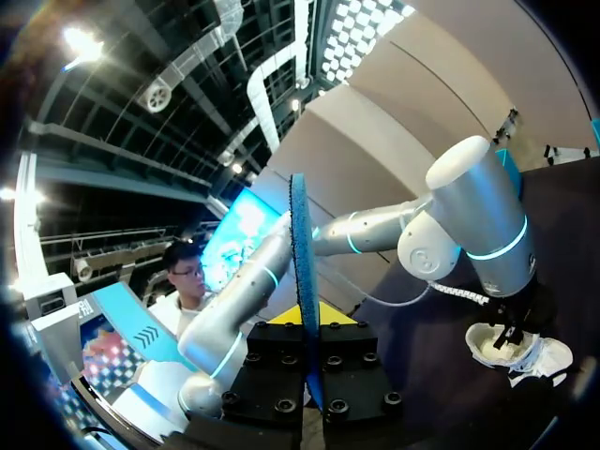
> Who's closer to the camera, point 198,127 or point 217,209?
Point 198,127.
> Who's closer to the camera, point 264,112 or point 218,175?
Point 264,112.
> Who's closer to the camera, point 180,105 or point 343,93?
Point 343,93.
> Between point 198,127 and point 383,79, what's the distance?
6.1 m.
> Would you say point 383,79 sits under 1.2 m away from the camera? Reply YES or NO.
NO.
